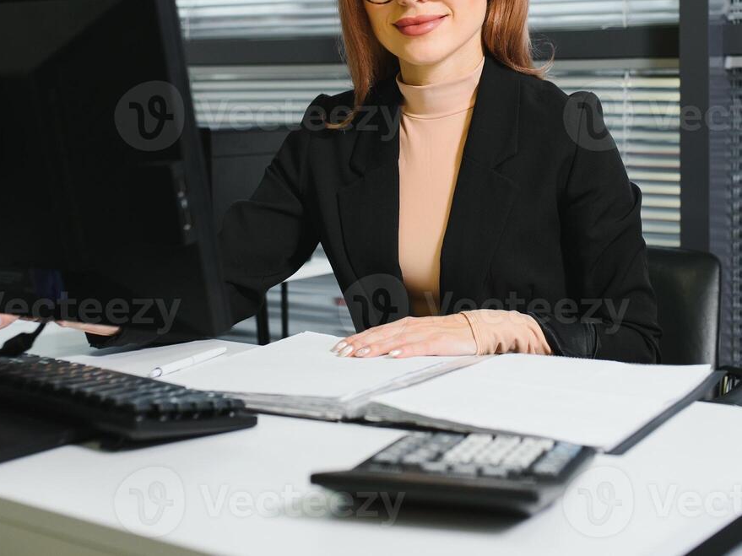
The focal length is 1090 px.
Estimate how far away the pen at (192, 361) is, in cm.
133.6
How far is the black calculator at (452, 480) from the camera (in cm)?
83.2
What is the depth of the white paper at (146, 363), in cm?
137.6
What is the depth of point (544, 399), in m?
1.062
